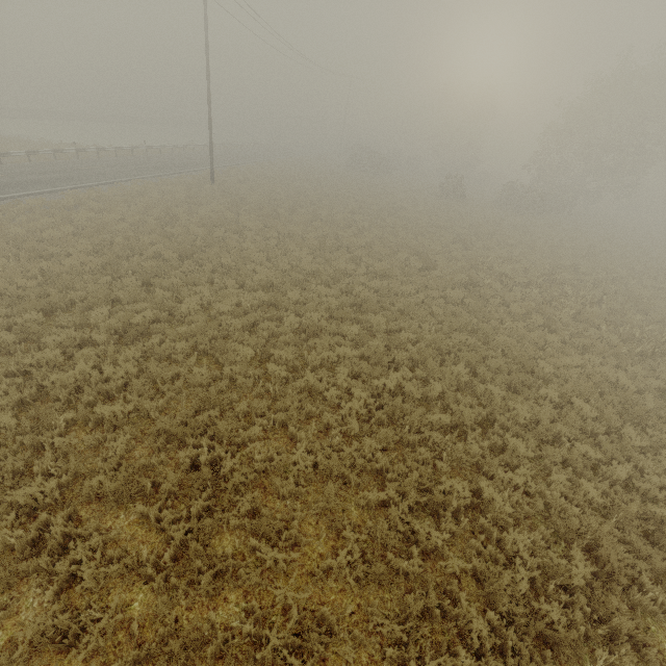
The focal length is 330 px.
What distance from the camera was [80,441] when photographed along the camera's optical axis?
659cm

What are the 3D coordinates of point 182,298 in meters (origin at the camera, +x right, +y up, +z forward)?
(-5.03, 1.17, 11.15)

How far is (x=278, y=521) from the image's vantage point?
5594 mm

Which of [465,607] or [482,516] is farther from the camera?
[482,516]

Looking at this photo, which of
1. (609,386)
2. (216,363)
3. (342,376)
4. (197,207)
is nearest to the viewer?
(342,376)

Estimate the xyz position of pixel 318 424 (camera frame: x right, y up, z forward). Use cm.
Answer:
(-33, -215, 786)

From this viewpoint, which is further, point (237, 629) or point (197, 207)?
point (197, 207)

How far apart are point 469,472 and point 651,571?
3.13m

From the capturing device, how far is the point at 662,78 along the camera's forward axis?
95.5 feet

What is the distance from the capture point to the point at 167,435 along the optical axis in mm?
6773

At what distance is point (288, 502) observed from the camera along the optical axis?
6.19 meters

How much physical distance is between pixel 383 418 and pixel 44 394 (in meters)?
7.67

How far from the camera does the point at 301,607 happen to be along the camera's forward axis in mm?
4898

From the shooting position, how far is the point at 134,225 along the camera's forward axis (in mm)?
16969

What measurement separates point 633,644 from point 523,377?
5.82 metres

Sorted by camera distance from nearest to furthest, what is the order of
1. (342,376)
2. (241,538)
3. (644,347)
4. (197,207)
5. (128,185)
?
(241,538), (342,376), (644,347), (197,207), (128,185)

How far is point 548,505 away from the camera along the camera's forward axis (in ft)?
22.4

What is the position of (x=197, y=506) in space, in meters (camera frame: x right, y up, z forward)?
(-2.27, -2.89, 5.55)

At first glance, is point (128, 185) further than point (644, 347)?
Yes

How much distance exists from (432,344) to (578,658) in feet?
24.3

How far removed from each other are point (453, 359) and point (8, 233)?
1801cm
